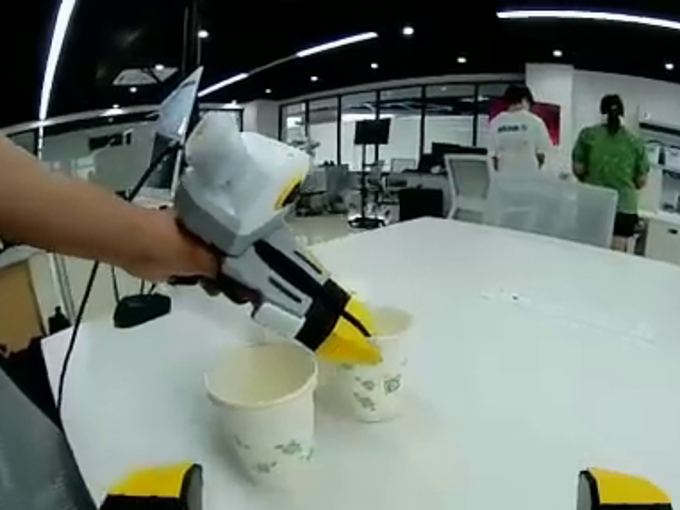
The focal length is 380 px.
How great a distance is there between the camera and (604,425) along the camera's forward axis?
9.88 inches

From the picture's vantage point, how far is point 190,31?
66.3cm

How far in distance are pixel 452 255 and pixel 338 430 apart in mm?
607

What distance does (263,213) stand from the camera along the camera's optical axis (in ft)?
0.765

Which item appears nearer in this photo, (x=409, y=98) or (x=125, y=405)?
(x=125, y=405)

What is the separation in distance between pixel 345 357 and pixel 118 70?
5.124m

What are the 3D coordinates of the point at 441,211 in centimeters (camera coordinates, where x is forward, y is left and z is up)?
(419.9, -115.8, 51.4)

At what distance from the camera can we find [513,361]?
37.8cm

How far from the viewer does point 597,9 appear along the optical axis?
2.255 m

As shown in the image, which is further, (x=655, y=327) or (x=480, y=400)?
(x=655, y=327)

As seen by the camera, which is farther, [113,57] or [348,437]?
[113,57]

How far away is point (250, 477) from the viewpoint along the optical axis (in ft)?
0.735

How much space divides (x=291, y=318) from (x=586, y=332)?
1.372ft

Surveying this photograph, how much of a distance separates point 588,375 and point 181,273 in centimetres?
41.0

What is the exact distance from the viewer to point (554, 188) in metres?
1.041

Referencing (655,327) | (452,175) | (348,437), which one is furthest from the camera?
(452,175)

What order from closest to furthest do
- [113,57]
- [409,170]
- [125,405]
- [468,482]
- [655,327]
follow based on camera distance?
[468,482] < [125,405] < [655,327] < [113,57] < [409,170]

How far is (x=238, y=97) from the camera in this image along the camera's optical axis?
5274mm

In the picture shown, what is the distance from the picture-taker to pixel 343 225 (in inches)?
186.36

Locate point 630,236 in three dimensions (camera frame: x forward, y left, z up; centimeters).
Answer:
(188.3, -184.3, 16.9)

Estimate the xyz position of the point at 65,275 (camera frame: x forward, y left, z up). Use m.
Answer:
(1.448, 1.324, -0.059)

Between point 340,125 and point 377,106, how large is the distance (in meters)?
0.626

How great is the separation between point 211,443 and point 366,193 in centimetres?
507.9
